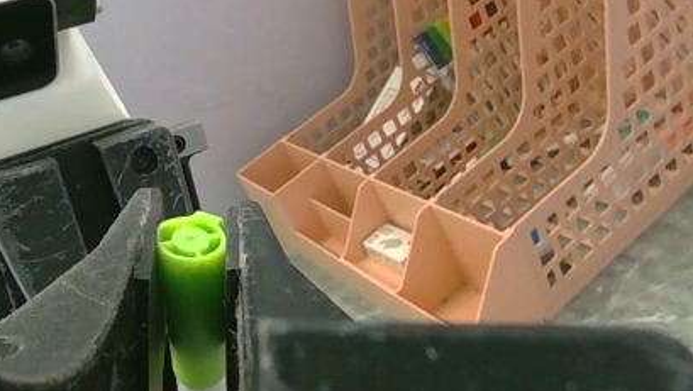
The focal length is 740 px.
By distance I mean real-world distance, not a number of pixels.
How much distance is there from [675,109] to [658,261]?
122mm

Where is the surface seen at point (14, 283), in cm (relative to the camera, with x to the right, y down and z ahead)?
(-9.0, 2.4, 19.1)

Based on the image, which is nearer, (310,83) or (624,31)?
(624,31)

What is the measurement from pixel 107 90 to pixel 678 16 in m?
0.498

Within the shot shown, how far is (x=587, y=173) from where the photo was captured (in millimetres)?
567

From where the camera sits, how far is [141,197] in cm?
14.4

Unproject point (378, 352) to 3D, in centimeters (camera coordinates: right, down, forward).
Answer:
(0.1, 0.7, 3.5)

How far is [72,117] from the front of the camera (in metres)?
0.205

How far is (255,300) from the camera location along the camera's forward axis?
92 mm

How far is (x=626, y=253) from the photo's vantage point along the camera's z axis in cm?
60.5

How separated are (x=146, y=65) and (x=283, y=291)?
0.700 meters

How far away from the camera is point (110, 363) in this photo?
74 mm

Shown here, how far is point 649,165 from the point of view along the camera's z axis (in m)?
0.609

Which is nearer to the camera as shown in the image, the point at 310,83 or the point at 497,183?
the point at 497,183

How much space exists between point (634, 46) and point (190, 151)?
17.04 inches

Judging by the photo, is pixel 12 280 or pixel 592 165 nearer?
pixel 12 280

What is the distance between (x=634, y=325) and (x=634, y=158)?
0.128 meters

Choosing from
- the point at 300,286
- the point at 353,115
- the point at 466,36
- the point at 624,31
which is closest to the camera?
the point at 300,286

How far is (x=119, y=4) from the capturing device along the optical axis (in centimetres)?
71.3

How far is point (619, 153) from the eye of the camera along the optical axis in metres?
0.585

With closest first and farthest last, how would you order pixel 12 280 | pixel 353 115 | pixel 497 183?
pixel 12 280 → pixel 497 183 → pixel 353 115

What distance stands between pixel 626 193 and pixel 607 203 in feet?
0.063

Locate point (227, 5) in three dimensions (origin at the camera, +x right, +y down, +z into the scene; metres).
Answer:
(-0.129, -0.205, 0.775)
